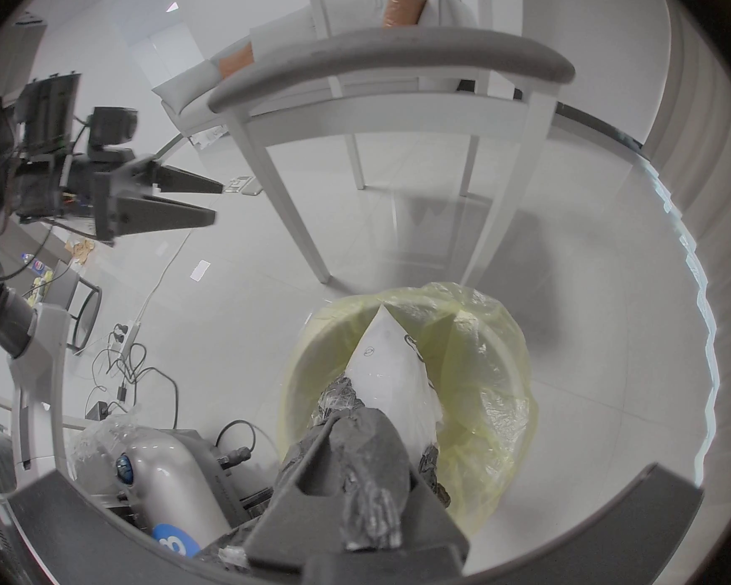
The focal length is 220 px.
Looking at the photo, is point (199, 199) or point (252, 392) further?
point (199, 199)

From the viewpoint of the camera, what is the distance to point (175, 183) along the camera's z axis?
16.4cm

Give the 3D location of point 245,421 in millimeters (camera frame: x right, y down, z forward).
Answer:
(-272, 293, 405)

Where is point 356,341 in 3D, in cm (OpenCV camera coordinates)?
(-1.0, 5.3, 23.6)

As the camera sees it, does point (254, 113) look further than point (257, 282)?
No

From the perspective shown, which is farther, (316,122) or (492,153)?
(492,153)

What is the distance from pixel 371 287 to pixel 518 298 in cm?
34.6

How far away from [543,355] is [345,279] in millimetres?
489

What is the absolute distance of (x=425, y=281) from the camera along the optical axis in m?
0.504

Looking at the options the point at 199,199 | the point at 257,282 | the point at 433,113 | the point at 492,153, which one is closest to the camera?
the point at 433,113

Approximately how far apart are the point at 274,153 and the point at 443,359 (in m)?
1.269

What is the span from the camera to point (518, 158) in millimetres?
178

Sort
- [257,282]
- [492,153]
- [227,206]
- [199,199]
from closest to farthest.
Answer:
1. [257,282]
2. [492,153]
3. [227,206]
4. [199,199]

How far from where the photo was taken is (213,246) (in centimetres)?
70.8

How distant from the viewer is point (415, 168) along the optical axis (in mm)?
718

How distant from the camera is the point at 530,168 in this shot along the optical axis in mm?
180

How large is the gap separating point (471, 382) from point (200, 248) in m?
0.964

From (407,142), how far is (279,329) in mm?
890

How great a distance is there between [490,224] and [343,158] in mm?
771

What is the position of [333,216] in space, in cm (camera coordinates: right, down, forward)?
(-10.0, -23.9, 65.8)

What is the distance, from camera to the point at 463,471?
6.36 inches

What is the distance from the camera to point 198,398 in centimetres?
44.2

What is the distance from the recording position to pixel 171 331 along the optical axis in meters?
0.557
